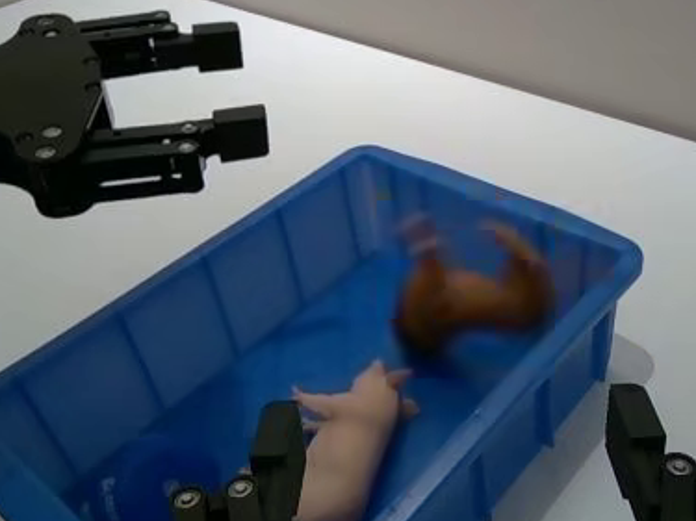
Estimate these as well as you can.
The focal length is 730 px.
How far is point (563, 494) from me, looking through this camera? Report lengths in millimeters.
roughly 305 millimeters
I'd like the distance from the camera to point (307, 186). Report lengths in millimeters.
roughly 390 millimeters
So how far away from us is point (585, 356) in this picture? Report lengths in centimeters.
roughly 31.9 centimeters
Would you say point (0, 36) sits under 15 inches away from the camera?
no
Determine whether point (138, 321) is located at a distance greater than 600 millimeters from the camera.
no
